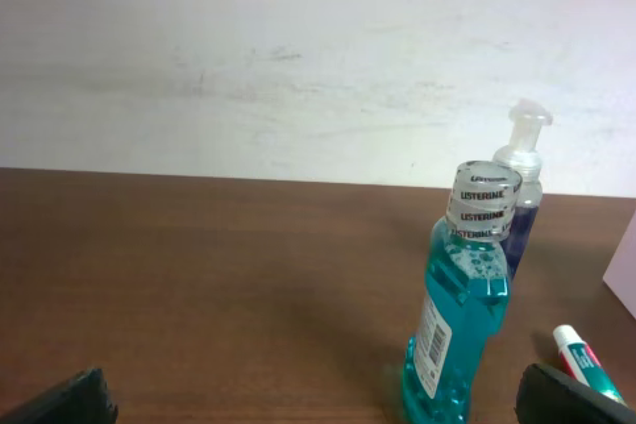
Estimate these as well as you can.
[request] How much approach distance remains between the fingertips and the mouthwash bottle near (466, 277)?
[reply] 4.1 in
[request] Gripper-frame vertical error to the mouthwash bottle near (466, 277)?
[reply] Down by 1.4 in
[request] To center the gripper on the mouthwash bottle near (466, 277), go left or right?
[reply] Right
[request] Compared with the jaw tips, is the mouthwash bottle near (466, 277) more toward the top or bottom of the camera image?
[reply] Top
